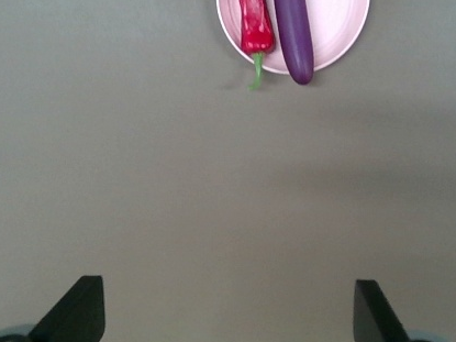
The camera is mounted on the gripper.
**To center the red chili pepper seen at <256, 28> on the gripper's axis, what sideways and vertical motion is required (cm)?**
1.0 cm right, 17.5 cm up.

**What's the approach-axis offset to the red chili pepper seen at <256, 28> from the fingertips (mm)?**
394 mm.

